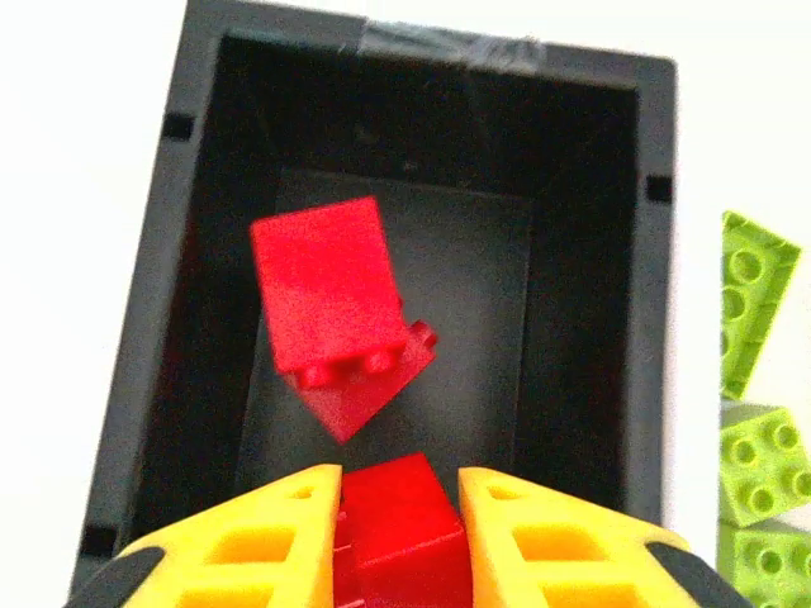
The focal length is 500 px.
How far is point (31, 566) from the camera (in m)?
0.169
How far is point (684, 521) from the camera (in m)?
0.106
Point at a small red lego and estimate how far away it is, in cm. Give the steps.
Position in the image: (407, 531)
Edge pixels: (352, 546), (463, 527)
Apparent size = √((463 - 352)² + (546 - 527)²) = 113 px
Actual size ≈ 1.8 cm
Distance = focal length · actual size / apparent size = 500 · 1.8 / 113 = 8.0 cm
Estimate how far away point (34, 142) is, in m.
0.188
